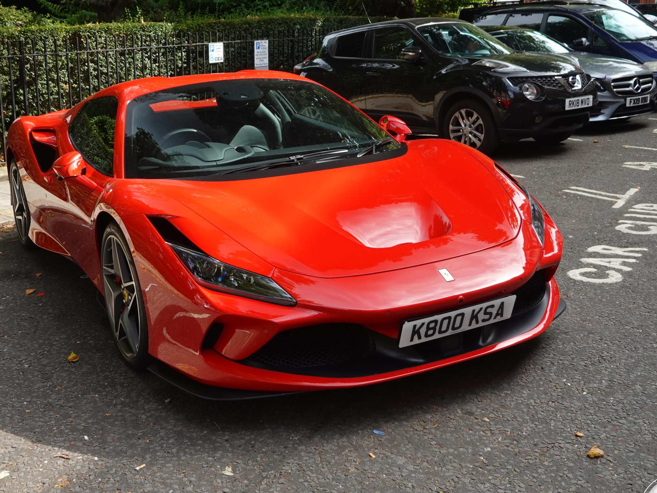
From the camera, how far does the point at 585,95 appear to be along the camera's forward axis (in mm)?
9242

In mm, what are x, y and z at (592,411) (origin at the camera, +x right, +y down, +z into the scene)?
(1078, 671, 3342)

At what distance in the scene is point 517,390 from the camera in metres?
3.53

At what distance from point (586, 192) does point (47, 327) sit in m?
4.99

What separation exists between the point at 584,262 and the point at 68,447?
11.4ft

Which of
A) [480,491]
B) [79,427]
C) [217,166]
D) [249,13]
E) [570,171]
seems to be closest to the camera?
[480,491]

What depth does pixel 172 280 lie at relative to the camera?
3.34 m

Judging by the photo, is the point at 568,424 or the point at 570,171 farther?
the point at 570,171

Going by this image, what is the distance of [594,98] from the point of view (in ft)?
30.9

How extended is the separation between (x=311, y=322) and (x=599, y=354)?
5.14 ft

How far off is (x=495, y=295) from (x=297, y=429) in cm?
99

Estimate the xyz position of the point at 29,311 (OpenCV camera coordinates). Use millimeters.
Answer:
(-1764, 385, 4779)

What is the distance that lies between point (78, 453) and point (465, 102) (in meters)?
7.09

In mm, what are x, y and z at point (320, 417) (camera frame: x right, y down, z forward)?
(-33, 701, 3351)

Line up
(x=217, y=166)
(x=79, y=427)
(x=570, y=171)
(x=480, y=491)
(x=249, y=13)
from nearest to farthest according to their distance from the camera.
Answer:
(x=480, y=491)
(x=79, y=427)
(x=217, y=166)
(x=570, y=171)
(x=249, y=13)

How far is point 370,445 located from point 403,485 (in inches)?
11.5

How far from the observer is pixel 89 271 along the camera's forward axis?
4408mm

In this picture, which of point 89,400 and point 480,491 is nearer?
point 480,491

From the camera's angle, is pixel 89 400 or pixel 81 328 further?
pixel 81 328

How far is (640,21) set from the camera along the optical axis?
1330 cm

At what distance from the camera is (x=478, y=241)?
11.8 feet

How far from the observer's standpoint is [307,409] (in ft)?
11.2

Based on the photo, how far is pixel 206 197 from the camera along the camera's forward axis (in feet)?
12.3
